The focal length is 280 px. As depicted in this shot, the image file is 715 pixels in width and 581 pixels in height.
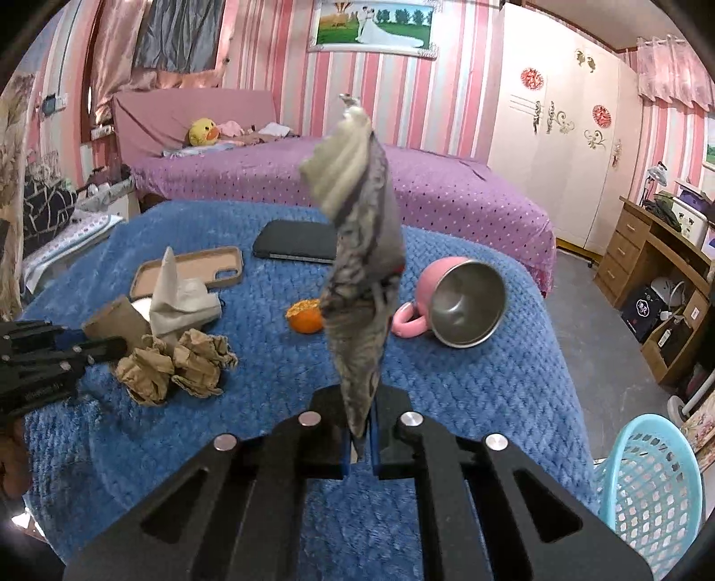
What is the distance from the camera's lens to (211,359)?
0.578ft

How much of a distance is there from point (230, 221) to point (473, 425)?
42.7cm

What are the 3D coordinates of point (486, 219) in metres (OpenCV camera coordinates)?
(0.435, -0.254, 0.846)

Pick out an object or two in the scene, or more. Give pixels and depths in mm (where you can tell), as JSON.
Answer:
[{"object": "cyan basket", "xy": [647, 487]}, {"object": "blue tabletop", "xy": [469, 371], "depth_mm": 212}]

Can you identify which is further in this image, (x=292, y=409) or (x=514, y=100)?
(x=514, y=100)

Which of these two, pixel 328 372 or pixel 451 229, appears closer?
pixel 328 372

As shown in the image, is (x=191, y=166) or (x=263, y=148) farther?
(x=263, y=148)

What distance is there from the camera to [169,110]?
120.1 cm

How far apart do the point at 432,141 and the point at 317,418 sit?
9.390 ft

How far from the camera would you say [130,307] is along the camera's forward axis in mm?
164

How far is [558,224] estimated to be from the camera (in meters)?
1.916

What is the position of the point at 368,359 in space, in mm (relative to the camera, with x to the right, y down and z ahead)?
(2, 16, 67)

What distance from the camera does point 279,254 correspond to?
33.1 centimetres

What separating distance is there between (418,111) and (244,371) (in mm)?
2821

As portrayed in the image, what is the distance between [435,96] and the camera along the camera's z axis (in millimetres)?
2091

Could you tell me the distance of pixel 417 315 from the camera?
0.251m

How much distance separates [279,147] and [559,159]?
2170 mm

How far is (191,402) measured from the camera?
6.47 inches
